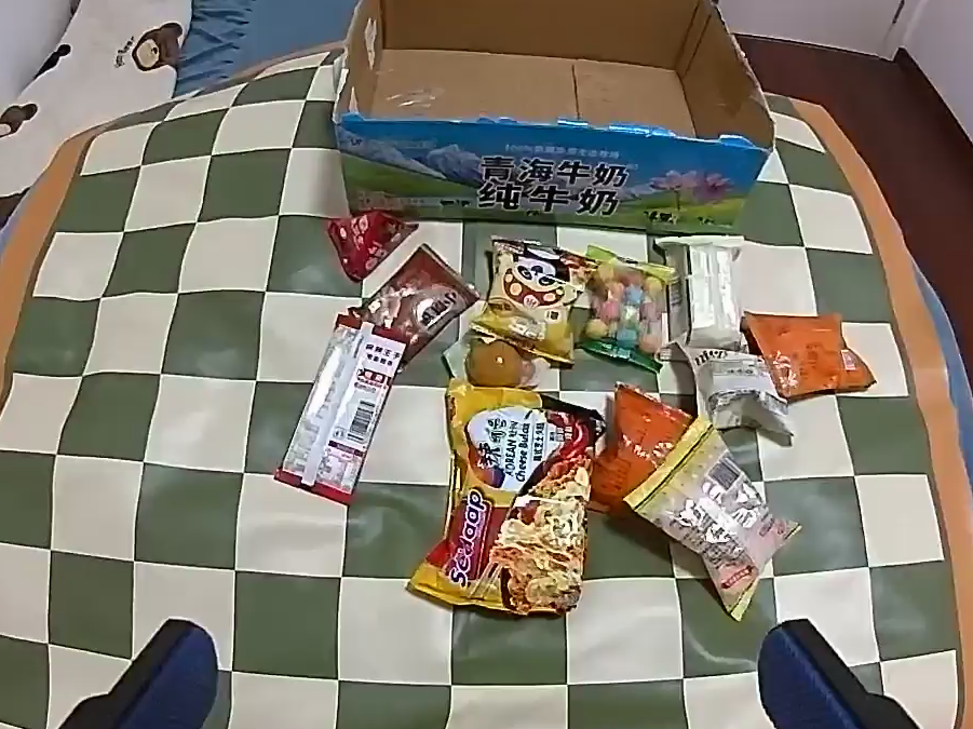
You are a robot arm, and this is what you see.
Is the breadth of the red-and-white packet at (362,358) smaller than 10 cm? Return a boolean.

True

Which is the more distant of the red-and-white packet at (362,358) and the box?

The box is further.

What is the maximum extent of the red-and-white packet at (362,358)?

Probably 13.1 cm.

